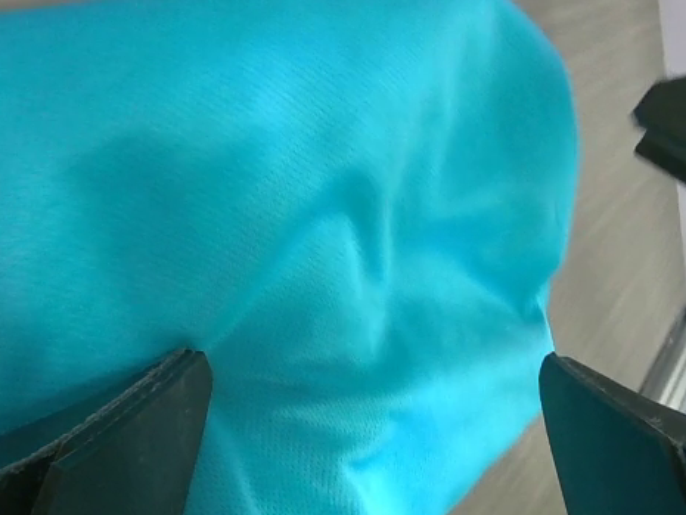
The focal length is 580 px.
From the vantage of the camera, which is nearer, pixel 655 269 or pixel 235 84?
pixel 235 84

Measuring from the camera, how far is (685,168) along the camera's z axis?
232mm

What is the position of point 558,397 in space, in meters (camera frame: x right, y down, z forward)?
(0.050, 0.032, 0.129)

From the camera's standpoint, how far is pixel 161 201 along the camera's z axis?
0.130 metres

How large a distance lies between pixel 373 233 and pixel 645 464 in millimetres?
98

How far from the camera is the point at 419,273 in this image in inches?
7.31

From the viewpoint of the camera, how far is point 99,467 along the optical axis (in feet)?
0.303

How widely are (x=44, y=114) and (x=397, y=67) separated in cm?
8.6

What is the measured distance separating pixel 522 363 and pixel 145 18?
172mm

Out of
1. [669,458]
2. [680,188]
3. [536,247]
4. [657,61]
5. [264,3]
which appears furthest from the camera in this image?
[680,188]

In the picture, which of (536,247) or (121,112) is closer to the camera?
(121,112)

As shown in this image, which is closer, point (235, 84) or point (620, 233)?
point (235, 84)

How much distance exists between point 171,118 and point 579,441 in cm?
10.9

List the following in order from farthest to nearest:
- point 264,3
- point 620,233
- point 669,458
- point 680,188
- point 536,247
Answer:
point 680,188
point 620,233
point 536,247
point 264,3
point 669,458

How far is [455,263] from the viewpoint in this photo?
196 mm

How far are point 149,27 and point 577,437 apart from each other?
0.412 ft

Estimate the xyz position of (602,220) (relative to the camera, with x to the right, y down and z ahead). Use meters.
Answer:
(0.176, -0.025, 0.382)

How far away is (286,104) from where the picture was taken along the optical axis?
5.51 inches

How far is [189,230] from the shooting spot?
0.134 metres

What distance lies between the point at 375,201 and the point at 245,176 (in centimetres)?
4.1

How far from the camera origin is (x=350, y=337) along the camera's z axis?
165 mm

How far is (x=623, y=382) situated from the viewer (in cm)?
41.5

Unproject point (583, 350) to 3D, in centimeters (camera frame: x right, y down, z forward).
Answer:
(15.5, 6.0, 36.0)
